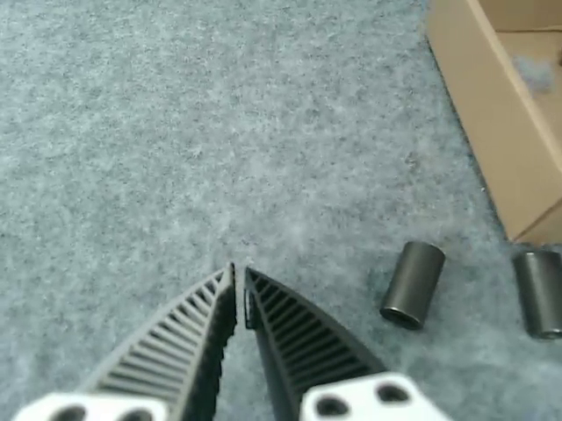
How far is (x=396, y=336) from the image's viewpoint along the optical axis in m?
0.17

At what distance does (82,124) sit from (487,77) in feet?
0.70

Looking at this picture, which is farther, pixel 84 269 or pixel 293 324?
pixel 84 269

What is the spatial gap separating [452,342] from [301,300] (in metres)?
0.10

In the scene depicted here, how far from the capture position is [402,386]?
0.243 feet

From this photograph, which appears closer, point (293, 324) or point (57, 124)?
point (293, 324)

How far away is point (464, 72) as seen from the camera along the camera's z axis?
0.21 m

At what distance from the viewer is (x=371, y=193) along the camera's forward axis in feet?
0.67

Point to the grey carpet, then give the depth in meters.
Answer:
(176, 132), 0.222 meters

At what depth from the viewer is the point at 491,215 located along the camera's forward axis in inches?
7.71

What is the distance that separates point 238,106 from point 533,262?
16.7cm

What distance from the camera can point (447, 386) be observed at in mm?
161

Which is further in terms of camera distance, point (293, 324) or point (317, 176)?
point (317, 176)

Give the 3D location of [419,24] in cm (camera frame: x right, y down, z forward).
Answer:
(9.6, -12.3, 26.5)

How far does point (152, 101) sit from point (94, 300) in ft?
0.39

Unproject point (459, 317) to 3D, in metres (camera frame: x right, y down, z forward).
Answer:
(0.080, 0.047, 0.172)

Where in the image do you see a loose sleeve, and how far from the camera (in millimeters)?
[414,284], 163 millimeters

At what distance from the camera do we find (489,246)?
0.615 ft

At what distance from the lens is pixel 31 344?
16.9cm
